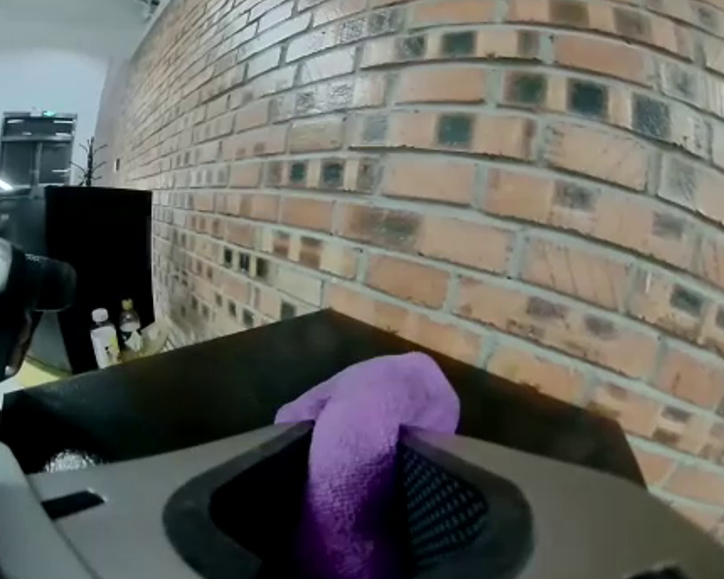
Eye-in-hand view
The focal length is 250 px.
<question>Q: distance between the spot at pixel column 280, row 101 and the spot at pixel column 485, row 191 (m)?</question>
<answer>Around 0.392 meters.</answer>
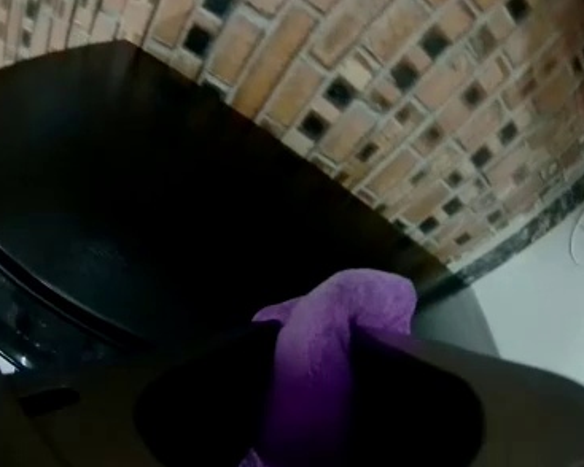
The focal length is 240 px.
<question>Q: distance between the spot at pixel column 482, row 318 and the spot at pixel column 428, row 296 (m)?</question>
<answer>Around 0.334 meters.</answer>
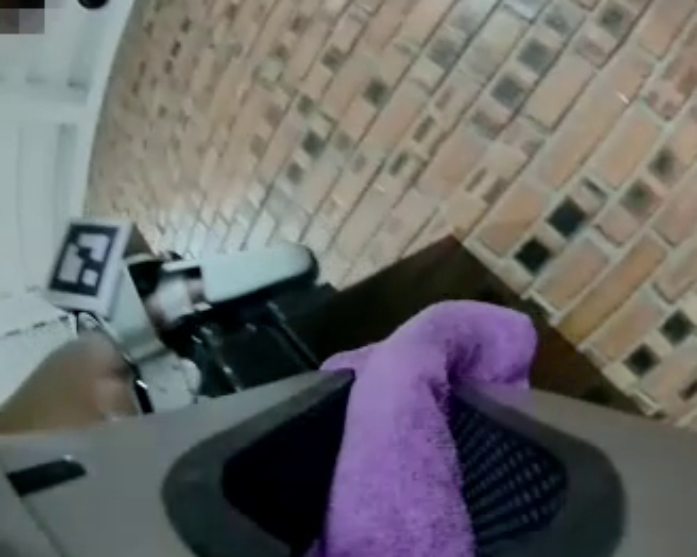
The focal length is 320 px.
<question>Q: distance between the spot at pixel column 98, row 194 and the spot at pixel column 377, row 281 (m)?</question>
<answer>Around 1.552 meters.</answer>
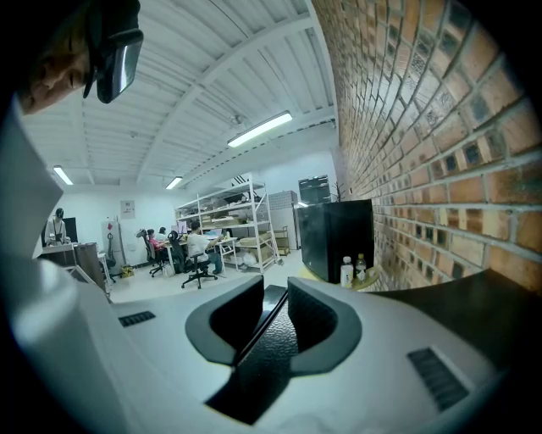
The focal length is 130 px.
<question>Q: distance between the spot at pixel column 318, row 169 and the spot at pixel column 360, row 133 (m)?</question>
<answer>Around 2.976 meters.</answer>
